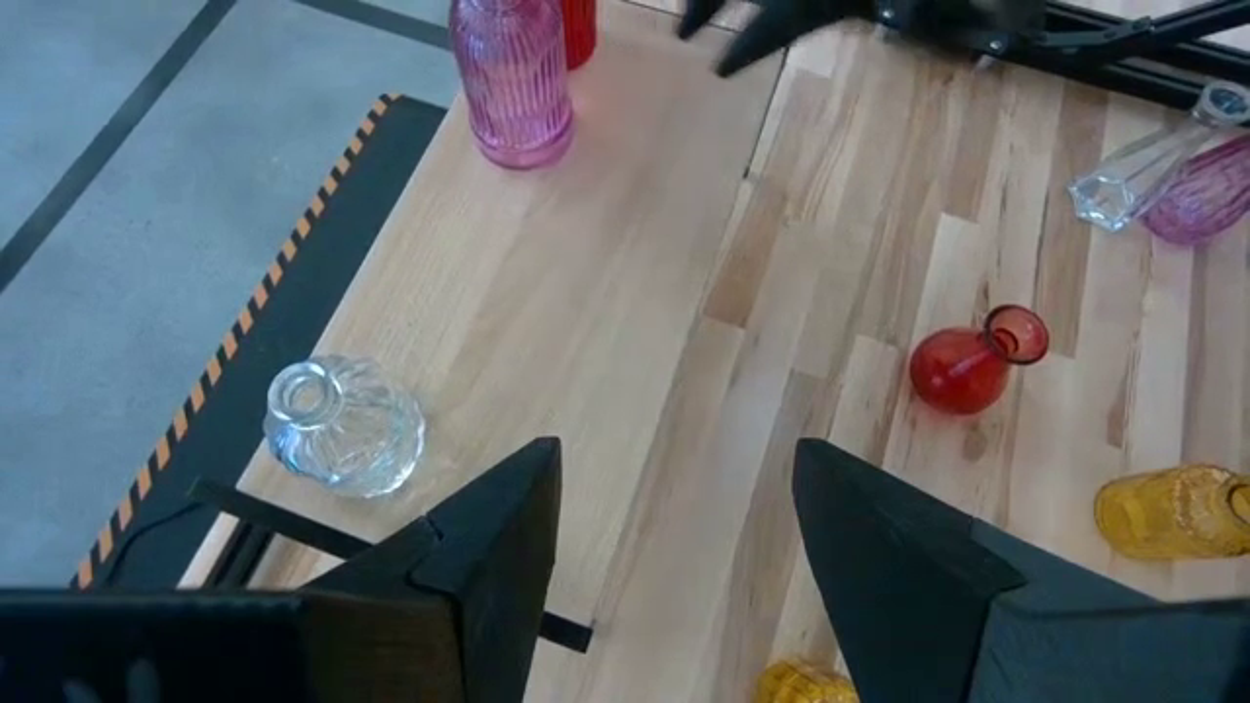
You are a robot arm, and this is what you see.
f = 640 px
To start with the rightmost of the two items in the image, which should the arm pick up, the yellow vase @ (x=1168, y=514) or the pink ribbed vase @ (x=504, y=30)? the yellow vase
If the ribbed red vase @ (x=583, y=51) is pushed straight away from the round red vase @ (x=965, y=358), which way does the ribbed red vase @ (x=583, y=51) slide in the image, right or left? left
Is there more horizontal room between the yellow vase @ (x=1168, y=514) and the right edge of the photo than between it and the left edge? no
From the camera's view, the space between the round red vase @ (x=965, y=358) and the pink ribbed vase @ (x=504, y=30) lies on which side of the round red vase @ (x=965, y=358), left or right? left
